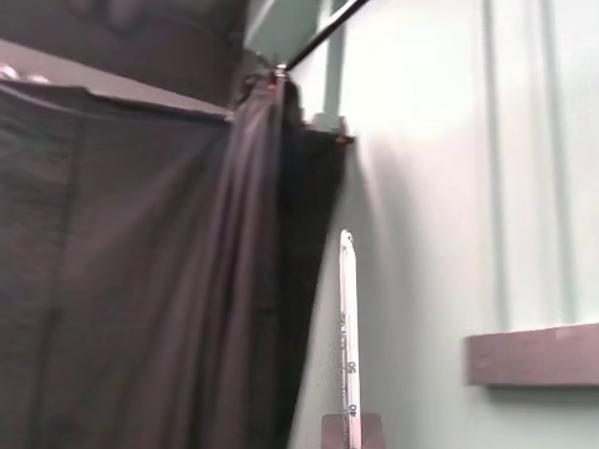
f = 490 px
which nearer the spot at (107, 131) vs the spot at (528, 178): spot at (528, 178)
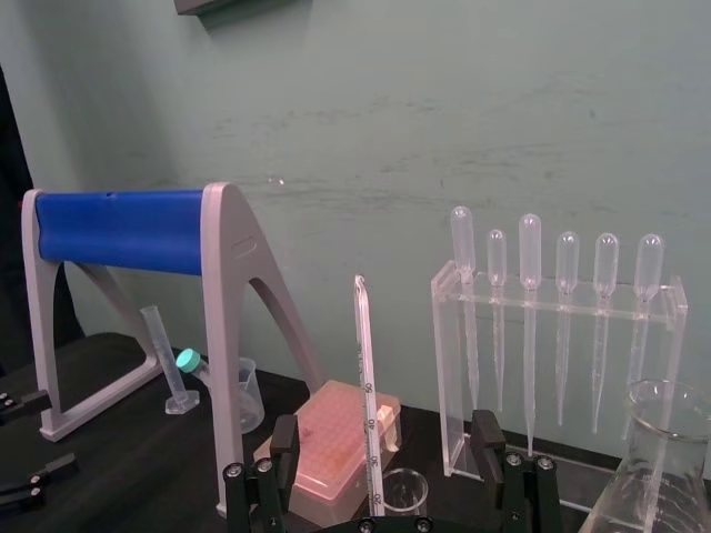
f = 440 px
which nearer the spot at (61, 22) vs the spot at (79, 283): spot at (61, 22)
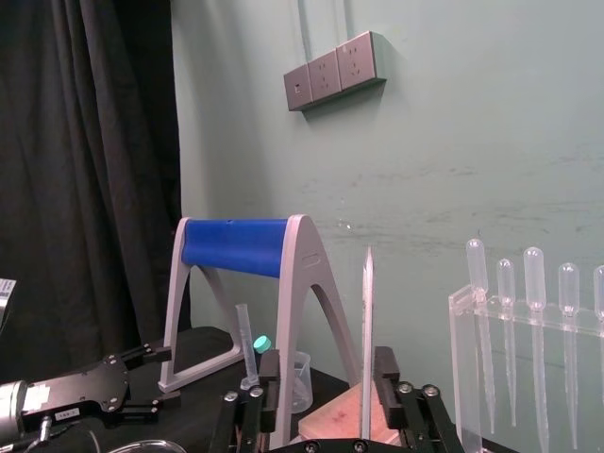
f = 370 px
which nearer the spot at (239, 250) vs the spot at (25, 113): spot at (239, 250)
